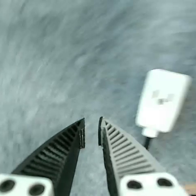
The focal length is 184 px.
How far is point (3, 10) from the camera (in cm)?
19.4
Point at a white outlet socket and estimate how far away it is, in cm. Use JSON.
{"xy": [162, 100], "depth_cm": 14.8}
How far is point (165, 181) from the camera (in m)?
0.075
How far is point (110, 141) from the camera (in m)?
0.102
